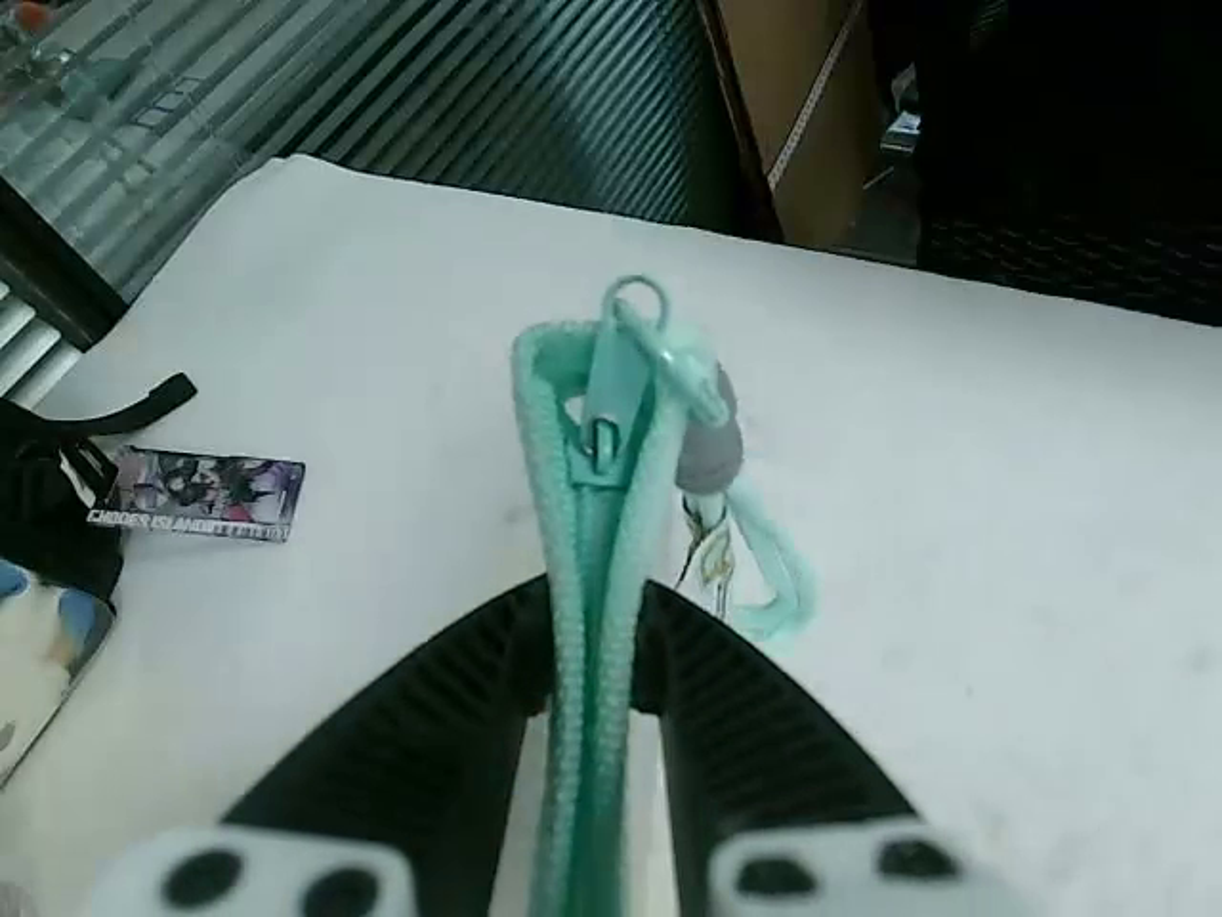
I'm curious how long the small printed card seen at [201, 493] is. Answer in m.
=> About 0.093 m.
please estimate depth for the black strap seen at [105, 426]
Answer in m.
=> About 0.536 m.
